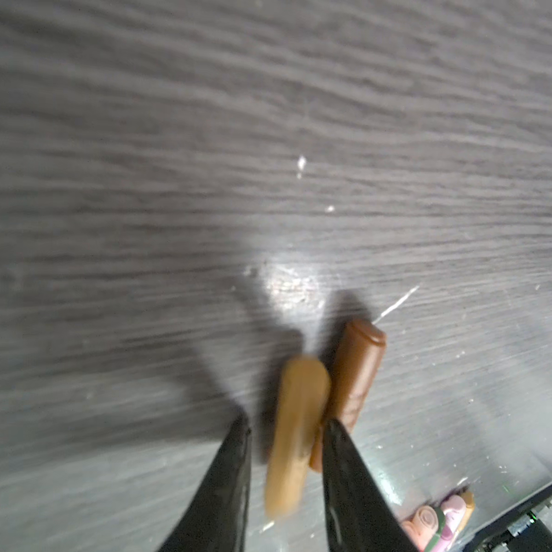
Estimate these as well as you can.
Q1. Work out where to send the fingers, relative to themselves, to reach the tan cap seen at 292,429. I need it in centimeters.
A1. Right by 0.3 centimeters; up by 0.8 centimeters; back by 0.3 centimeters

Q2. Looking at the gripper, is the brown cap seen at 354,376 off to its left or its right?
A2. Right

